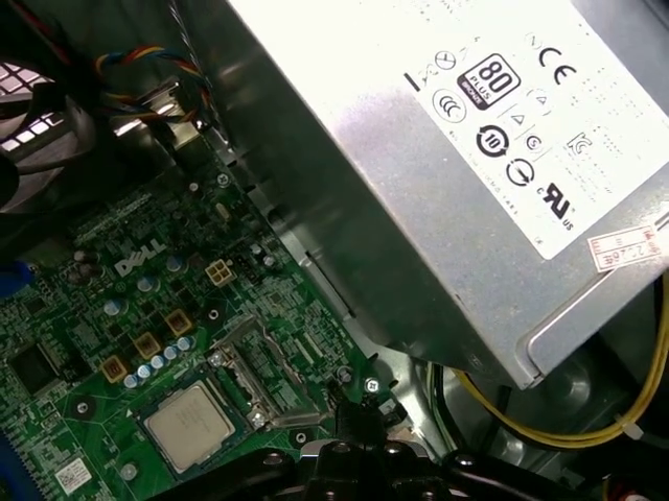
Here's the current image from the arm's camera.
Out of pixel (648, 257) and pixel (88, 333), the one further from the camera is pixel (88, 333).
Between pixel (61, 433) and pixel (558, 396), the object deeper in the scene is pixel (558, 396).
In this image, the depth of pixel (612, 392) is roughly 0.23m.
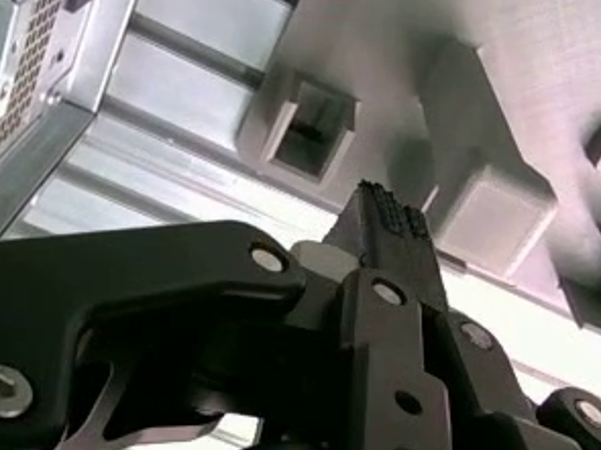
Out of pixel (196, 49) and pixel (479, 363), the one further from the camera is pixel (196, 49).
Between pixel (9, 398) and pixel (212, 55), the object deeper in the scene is pixel (212, 55).
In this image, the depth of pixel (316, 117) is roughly 0.35m.
